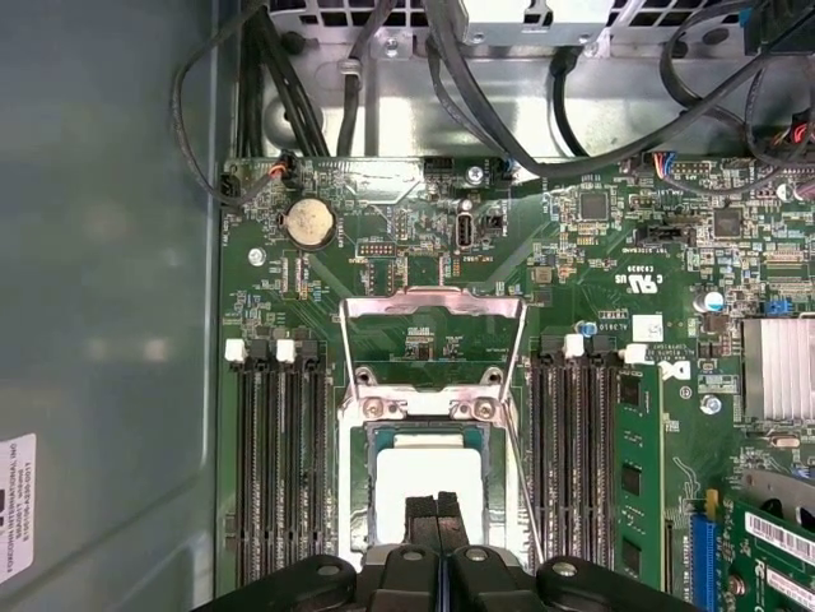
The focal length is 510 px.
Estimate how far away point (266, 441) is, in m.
0.21
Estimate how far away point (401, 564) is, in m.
0.10
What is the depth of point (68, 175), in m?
0.13
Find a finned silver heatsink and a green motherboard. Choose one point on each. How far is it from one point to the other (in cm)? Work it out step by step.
Finned silver heatsink: pixel (779, 344), depth: about 20.5 cm
Green motherboard: pixel (641, 279), depth: about 21.7 cm
Gap across the image: about 5.8 cm
Depth gap = 21.7 - 20.5 = 1.2 cm
Total distance = sqrt(gap across the image^2 + depth gap^2) = sqrt(5.8^2 + 1.2^2) = 5.9 cm
